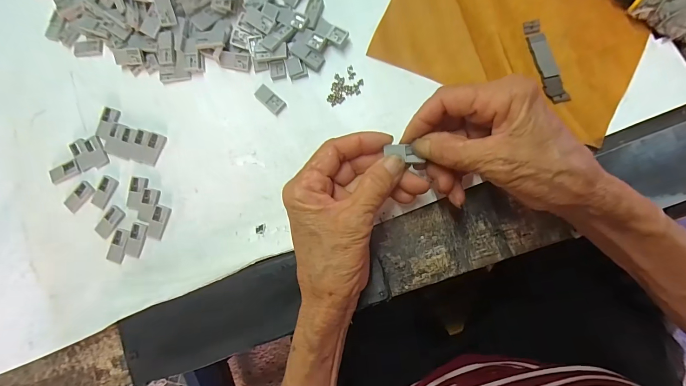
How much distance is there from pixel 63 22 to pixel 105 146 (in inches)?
5.29

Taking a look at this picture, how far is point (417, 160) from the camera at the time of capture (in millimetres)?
224

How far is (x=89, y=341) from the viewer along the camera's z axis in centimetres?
28.3

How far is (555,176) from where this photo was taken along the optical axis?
0.177 m

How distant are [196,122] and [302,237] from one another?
0.163 metres

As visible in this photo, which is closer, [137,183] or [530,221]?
[530,221]

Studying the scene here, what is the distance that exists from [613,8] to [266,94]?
285 millimetres

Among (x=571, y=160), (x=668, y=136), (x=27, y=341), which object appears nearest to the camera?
(x=571, y=160)

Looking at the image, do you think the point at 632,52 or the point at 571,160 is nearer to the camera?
the point at 571,160

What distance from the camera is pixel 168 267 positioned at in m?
0.276

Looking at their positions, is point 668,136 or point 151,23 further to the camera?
point 151,23

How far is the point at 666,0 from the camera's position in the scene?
0.779 feet

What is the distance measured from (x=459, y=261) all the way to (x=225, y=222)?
191mm

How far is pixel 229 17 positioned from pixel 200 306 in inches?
9.88

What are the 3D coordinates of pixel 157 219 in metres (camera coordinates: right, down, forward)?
(-0.158, 0.022, 0.282)

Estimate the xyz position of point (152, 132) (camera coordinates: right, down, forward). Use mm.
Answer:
(-166, -53, 290)

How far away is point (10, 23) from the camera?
1.060 ft

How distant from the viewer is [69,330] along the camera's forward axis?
287 millimetres

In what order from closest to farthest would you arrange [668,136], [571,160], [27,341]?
[571,160]
[668,136]
[27,341]

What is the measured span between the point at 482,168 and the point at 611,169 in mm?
130

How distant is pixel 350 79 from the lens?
27.9 centimetres

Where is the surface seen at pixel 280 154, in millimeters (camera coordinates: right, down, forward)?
(-53, -32, 280)

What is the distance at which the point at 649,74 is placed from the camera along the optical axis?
24.9 centimetres
